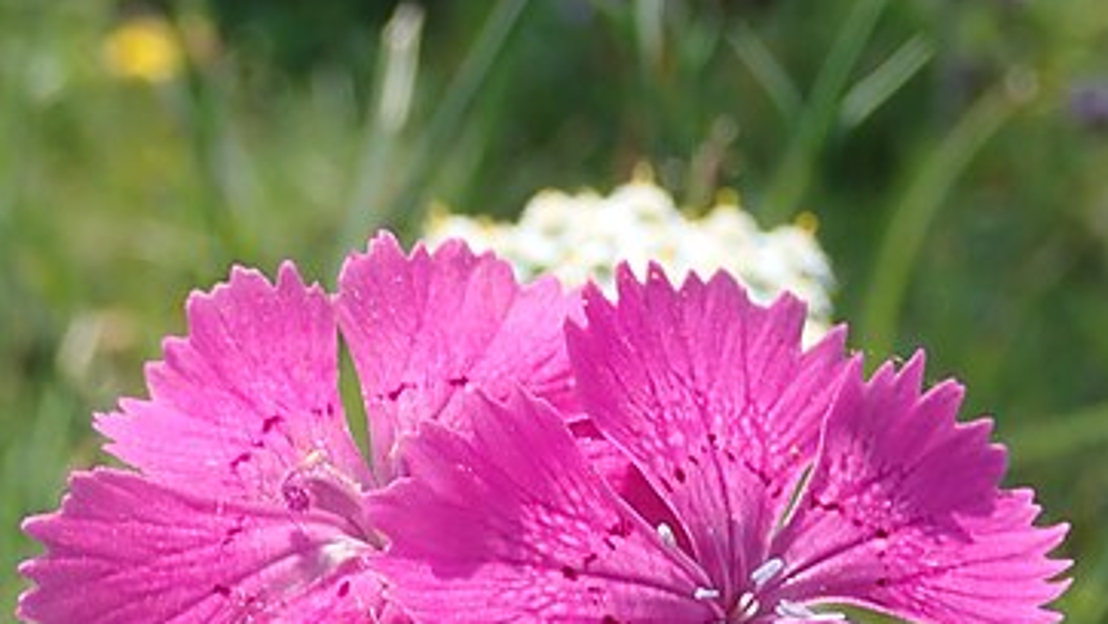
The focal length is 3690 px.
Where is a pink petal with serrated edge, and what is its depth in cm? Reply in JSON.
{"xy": [708, 402], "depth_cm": 15.7}
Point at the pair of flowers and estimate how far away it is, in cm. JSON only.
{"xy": [583, 576], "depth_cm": 15.3}
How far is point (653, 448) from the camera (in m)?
0.156
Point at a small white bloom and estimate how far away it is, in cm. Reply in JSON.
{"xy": [653, 240], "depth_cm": 21.5}
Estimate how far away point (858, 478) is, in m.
0.159
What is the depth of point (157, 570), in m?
0.156
